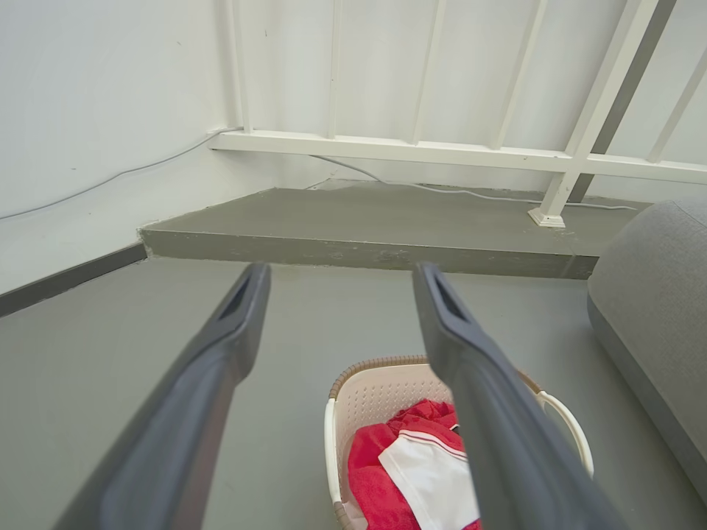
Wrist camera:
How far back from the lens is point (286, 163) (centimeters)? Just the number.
99.0
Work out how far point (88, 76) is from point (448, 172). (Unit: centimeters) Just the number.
91.2
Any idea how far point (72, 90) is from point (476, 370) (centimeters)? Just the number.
76.4
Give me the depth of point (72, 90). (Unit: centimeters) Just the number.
55.3
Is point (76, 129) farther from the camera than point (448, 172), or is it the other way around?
point (448, 172)
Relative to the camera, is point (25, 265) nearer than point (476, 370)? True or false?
false
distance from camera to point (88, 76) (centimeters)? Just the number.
56.0
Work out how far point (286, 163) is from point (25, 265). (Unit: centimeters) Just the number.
64.2
